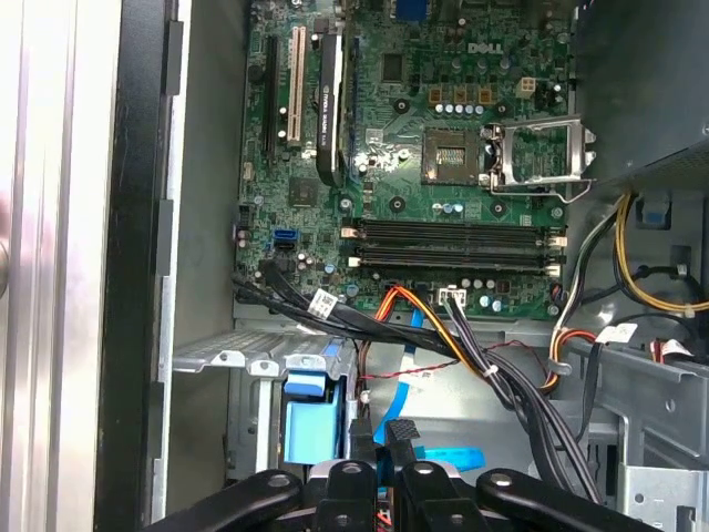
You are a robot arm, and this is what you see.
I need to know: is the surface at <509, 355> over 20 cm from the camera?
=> Yes.
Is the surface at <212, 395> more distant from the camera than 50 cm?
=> No.
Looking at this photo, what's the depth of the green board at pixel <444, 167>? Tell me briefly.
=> I'd say 32.8 cm.
